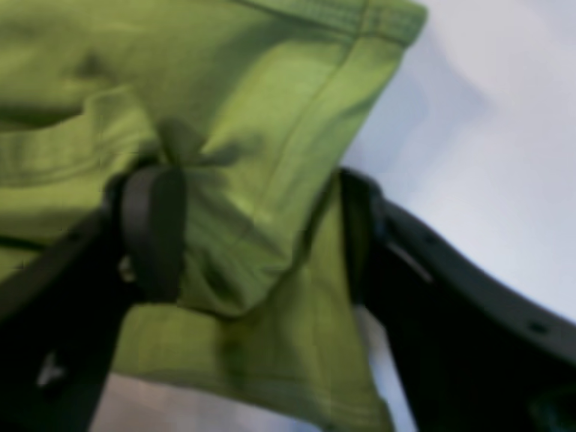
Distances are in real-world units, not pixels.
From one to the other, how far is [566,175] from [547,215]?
0.01m

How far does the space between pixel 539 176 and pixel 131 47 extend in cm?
14.6

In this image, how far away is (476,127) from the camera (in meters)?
0.12

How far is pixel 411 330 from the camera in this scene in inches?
3.11

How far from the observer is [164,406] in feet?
0.44

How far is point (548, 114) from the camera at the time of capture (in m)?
0.12

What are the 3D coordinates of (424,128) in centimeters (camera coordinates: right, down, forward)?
(4.7, -3.0, 11.9)

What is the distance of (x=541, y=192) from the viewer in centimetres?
11.7

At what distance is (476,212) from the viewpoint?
4.68 inches

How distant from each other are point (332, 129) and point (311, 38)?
29 millimetres

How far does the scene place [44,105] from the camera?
0.11 m

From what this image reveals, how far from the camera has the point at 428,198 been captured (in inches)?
4.74

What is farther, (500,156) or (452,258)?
(500,156)

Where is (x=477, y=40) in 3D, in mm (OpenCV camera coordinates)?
(62, -58, 115)

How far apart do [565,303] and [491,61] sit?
8.4 centimetres

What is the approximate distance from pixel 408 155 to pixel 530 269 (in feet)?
0.18

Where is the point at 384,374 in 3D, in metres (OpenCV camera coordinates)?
(0.033, 0.056, 0.119)

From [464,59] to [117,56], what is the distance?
0.393ft

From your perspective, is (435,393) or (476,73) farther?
(476,73)

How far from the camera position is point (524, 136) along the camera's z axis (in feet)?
0.38
